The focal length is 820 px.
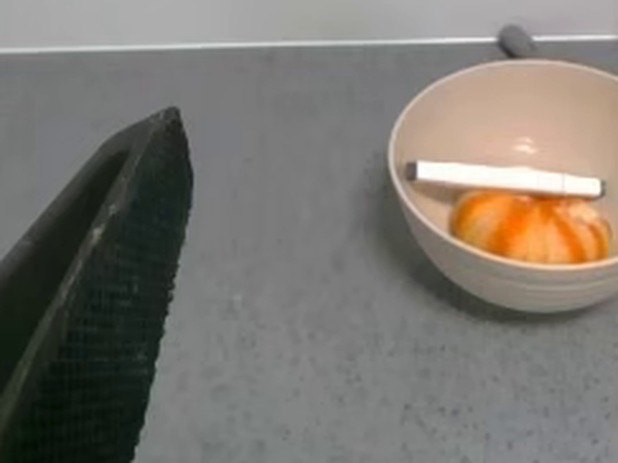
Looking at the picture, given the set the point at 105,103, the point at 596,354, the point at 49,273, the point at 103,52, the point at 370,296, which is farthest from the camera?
the point at 103,52

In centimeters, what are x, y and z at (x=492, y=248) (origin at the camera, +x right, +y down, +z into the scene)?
(12.0, 1.1, 52.6)

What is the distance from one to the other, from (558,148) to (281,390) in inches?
10.51

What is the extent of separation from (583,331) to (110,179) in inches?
18.89

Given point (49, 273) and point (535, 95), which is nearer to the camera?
point (49, 273)

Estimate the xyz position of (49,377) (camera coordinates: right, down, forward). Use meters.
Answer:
(-0.023, 0.013, 0.081)

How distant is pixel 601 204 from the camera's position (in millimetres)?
575

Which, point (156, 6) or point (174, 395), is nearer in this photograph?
point (174, 395)

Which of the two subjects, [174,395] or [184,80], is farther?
[184,80]

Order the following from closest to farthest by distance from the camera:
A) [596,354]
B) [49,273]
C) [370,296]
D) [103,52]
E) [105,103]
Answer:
1. [49,273]
2. [596,354]
3. [370,296]
4. [105,103]
5. [103,52]

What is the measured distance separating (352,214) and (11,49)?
15.78 inches

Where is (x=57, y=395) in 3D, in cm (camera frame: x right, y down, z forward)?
(-2.3, 1.5, 8.2)

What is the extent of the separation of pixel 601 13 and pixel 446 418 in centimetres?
43.7

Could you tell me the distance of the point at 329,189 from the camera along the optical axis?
64.4cm

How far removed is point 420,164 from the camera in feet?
1.794

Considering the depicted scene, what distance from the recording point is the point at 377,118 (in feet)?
2.288

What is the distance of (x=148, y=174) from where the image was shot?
106mm

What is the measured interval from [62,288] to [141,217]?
0.018 m

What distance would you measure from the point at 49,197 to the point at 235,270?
0.173 m

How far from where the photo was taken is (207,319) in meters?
0.571

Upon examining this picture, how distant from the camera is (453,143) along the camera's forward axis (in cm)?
58.8

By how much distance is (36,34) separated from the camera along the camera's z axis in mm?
803

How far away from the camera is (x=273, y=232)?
619mm
